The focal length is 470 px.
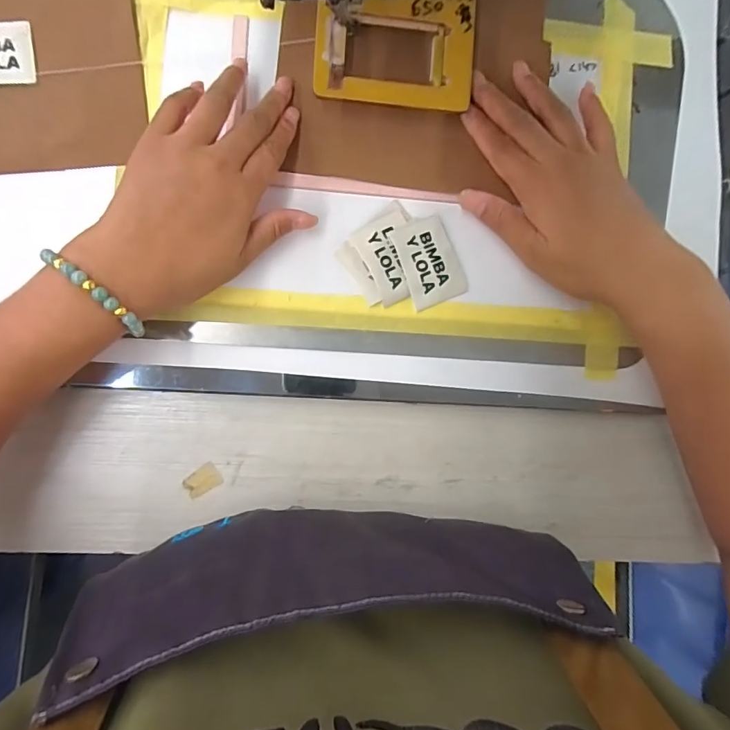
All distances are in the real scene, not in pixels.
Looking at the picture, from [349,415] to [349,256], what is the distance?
0.373 feet

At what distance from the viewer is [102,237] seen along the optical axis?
0.247 meters

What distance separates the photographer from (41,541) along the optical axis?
31.0cm

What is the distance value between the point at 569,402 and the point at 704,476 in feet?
0.306

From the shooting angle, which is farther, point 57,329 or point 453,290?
point 453,290

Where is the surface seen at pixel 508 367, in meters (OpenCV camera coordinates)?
(0.107, 0.002, 0.357)

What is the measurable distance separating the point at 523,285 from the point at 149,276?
0.816 ft

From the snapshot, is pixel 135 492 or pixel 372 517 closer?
pixel 372 517

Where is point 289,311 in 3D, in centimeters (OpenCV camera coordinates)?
(-5.3, -3.7, 31.8)

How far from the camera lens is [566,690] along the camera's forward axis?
19.8 cm

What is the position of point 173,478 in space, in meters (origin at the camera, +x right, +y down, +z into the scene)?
(-0.135, 0.079, 0.319)

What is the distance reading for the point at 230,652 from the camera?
7.35 inches

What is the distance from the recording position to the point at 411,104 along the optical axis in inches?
12.66

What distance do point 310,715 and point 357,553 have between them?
6.9 cm

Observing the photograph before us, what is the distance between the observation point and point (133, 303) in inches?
9.89

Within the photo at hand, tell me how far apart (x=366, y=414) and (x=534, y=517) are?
0.485ft

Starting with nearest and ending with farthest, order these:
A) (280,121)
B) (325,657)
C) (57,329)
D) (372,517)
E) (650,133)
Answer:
(325,657), (57,329), (372,517), (280,121), (650,133)

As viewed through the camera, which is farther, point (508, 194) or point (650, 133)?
point (650, 133)

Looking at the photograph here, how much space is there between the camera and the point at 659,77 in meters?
0.359

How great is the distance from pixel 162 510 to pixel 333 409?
0.139 m

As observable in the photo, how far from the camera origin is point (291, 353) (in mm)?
321

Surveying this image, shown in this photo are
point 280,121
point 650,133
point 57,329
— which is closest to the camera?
point 57,329

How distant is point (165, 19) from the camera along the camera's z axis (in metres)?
0.308
